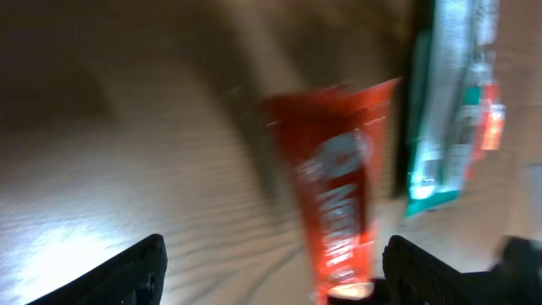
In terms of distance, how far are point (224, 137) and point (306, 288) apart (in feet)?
0.543

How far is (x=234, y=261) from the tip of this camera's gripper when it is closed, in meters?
0.115

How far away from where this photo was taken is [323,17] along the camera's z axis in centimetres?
21.6

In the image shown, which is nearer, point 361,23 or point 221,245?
point 221,245

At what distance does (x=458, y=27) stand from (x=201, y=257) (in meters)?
0.324

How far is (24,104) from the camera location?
0.118 metres

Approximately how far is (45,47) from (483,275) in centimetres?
21.6

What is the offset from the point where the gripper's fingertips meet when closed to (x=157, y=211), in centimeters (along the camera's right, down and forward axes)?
(-6.7, 0.0, 6.4)

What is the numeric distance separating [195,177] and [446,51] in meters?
0.273

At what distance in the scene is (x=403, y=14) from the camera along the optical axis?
284 mm

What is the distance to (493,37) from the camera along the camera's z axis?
1.522 ft

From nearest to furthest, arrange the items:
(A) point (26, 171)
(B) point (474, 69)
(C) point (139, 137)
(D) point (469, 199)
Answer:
(A) point (26, 171) < (C) point (139, 137) < (B) point (474, 69) < (D) point (469, 199)

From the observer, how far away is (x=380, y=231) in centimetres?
32.0

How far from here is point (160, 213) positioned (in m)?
0.161

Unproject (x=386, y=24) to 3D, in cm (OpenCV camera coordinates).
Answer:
(11.1, -12.6, 26.8)

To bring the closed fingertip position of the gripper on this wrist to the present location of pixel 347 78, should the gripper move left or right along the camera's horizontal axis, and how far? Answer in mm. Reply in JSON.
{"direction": "right", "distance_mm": 67}

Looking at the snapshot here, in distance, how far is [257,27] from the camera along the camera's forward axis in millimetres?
182

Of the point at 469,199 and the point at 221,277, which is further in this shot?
the point at 469,199

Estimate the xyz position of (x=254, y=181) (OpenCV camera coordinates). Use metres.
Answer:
(-0.014, 0.021, 0.199)

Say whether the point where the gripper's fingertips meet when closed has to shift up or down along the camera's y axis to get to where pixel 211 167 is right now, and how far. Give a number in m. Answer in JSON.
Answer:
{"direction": "up", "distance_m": 0.024}

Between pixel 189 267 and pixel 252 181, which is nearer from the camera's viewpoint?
pixel 189 267

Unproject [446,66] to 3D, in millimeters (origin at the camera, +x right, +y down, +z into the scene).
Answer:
(178, -89, 280)

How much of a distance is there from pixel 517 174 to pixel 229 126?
2.848 feet

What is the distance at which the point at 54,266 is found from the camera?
13.3 centimetres

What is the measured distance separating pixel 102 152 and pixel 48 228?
0.140 feet

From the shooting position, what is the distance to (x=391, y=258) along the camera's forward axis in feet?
0.294

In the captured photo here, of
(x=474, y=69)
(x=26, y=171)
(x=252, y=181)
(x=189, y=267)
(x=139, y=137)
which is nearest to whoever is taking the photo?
(x=26, y=171)
